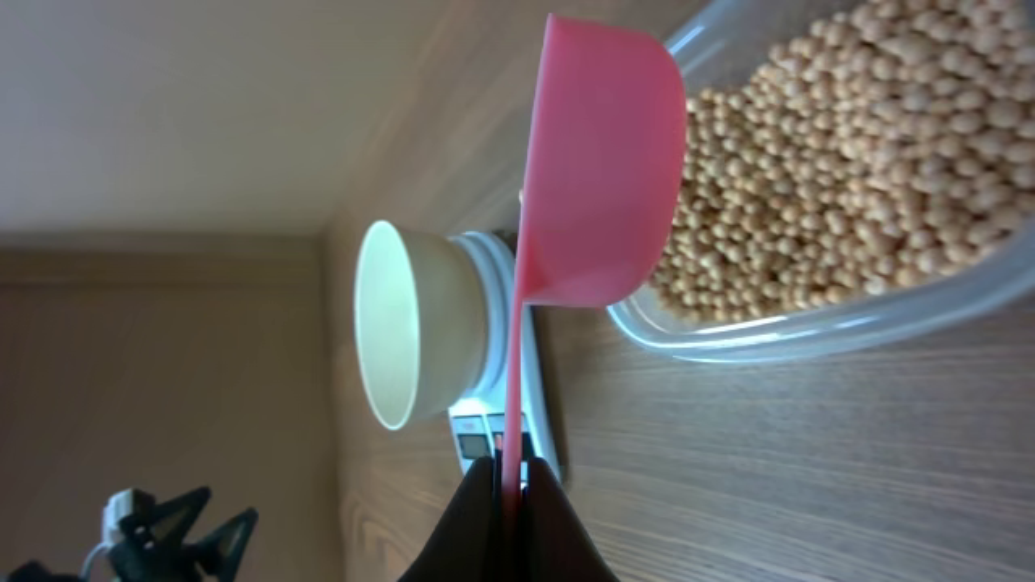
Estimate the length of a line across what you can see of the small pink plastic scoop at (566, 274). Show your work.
True size ≈ 2.9 cm
Endpoints: (516, 268), (640, 284)
Apparent size = √((640 - 516)² + (284 - 268)²) = 125 px
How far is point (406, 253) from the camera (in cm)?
36.6
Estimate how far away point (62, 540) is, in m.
0.916
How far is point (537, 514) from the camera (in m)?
0.070
